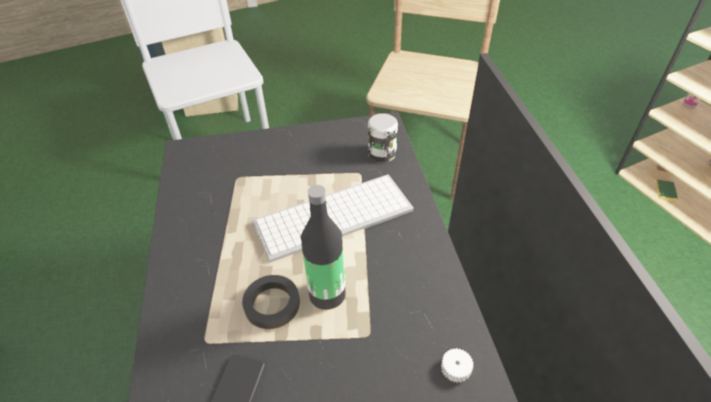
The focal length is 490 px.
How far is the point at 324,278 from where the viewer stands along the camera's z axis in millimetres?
905

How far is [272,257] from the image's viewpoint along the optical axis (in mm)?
1062

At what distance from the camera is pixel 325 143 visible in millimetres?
1355

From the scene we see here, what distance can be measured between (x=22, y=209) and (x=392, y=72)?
69.33 inches

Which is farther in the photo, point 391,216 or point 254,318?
point 391,216

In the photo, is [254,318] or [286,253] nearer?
[254,318]

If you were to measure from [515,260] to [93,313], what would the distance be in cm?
151.0

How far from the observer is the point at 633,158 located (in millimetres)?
2357

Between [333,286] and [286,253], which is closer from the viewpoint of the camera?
[333,286]

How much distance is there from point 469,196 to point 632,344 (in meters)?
0.79

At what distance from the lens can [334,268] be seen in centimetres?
89.4

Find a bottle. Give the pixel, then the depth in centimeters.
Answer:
(323, 254), 85.3 centimeters

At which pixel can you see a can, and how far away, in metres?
(381, 137), 1.230 metres

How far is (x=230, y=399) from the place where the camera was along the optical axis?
855 mm

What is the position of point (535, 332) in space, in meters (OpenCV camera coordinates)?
(0.469, 0.342, 1.273)

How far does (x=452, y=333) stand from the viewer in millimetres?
944

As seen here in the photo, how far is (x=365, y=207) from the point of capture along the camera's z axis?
1.16 metres

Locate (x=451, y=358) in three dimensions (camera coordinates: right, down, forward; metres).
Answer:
(0.174, 0.285, 0.887)

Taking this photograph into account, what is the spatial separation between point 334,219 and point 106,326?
115.0 cm

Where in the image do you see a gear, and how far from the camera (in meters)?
[457, 365], 0.876 meters
